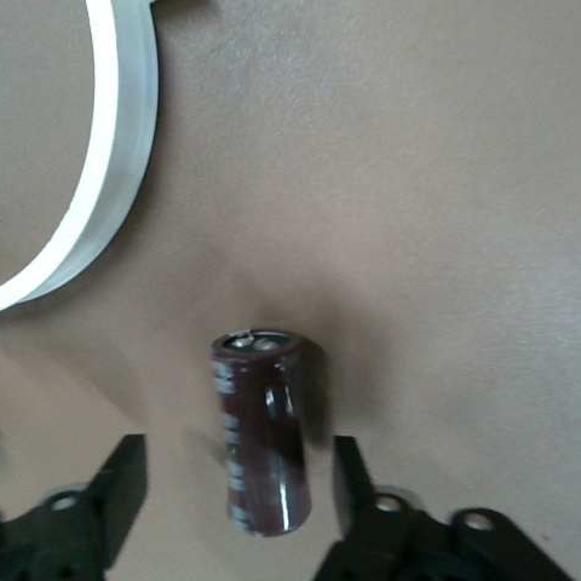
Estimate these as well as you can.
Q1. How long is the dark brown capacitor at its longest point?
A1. Roughly 6.7 cm

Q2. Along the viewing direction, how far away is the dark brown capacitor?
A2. Roughly 14.3 cm

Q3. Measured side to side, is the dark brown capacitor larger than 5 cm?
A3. No

